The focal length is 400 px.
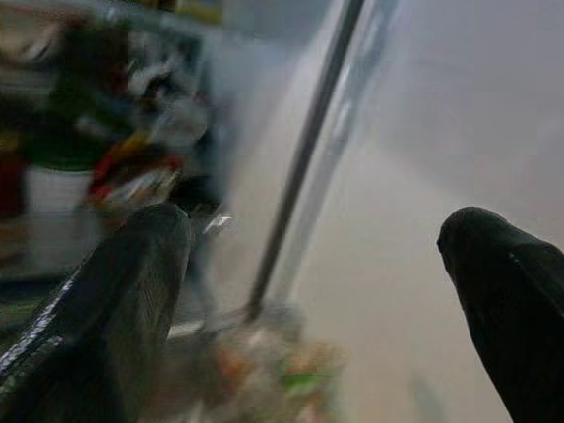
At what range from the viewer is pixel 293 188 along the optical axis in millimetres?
457

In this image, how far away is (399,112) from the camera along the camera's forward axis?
348 millimetres

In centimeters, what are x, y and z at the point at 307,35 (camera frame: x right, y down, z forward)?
(2.8, -19.3, 43.2)

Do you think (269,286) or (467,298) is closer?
(467,298)

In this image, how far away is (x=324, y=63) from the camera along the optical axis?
41.2 cm

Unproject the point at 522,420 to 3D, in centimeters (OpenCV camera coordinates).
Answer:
(4.1, 3.6, 7.0)

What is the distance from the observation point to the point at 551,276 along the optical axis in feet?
0.215

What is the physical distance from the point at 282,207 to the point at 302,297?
4.23 inches

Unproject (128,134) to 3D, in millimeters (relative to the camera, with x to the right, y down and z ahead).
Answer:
(-205, -103, 531)

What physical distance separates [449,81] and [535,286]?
284 mm

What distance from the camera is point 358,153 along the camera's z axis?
0.385m

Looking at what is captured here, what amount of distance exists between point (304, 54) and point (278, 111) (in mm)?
74

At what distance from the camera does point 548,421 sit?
0.213ft

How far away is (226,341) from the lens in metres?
0.393

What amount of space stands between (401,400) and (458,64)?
293 mm

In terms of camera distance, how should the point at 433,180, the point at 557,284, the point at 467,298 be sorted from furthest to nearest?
the point at 433,180, the point at 467,298, the point at 557,284

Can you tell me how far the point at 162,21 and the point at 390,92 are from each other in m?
0.369

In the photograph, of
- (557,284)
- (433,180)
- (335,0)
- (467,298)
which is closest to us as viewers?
(557,284)

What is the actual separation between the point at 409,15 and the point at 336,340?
319 mm

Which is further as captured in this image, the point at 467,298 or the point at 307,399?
the point at 307,399

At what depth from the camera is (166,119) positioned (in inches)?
21.11

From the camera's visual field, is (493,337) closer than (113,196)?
Yes

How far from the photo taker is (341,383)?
0.419 meters
